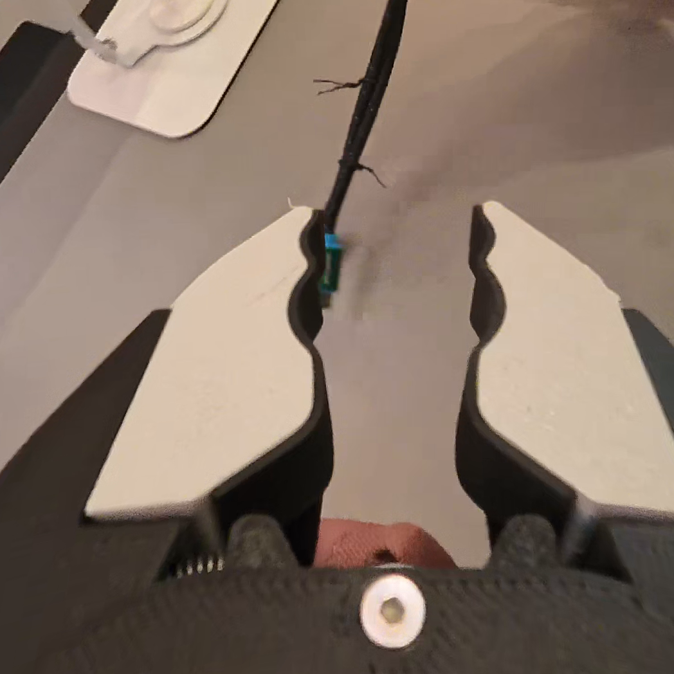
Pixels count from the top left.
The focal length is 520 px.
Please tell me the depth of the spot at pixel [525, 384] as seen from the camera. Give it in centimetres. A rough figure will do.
8 centimetres.
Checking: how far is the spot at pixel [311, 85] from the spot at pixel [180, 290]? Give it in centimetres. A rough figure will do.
17 centimetres.
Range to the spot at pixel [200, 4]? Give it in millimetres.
399 millimetres.
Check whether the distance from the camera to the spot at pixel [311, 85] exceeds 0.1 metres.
Yes.
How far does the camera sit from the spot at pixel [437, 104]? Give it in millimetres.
311 millimetres.
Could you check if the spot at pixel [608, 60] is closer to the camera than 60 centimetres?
Yes.
